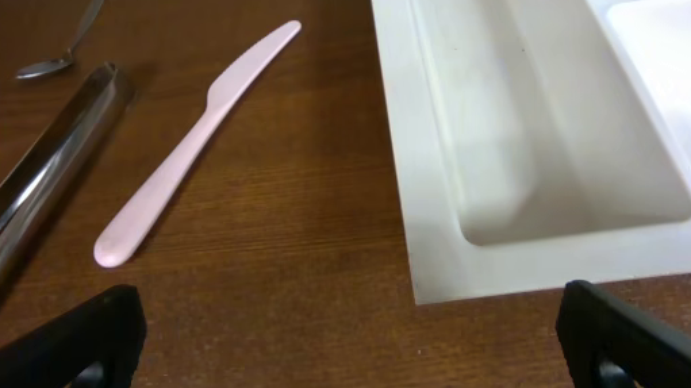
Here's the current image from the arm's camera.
how far in front of the tool tip is the pink knife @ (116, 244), along the approach
A: 12 millimetres B: 102 millimetres C: 50 millimetres D: 25 millimetres
B
Estimate how far the pink knife sits to the left or right of the gripper tips.
A: right by 117 millimetres B: left by 117 millimetres
B
